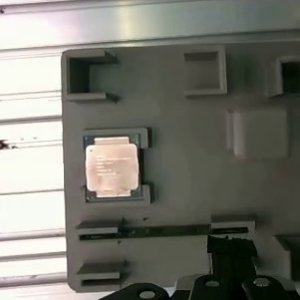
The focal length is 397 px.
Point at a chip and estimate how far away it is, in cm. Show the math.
Position in the image: (110, 164)
Edge pixels: (112, 135), (113, 197)
Apparent size = sqrt((113 - 112)^2 + (197 - 135)^2) = 62 px
Actual size ≈ 5.1 cm
Depth = focal length * actual size / apparent size = 397 * 5.1 / 62 = 32.7 cm
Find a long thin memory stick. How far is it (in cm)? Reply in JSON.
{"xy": [158, 229], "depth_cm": 33.5}
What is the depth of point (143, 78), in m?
0.342
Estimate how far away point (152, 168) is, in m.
0.340
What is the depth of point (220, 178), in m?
0.341
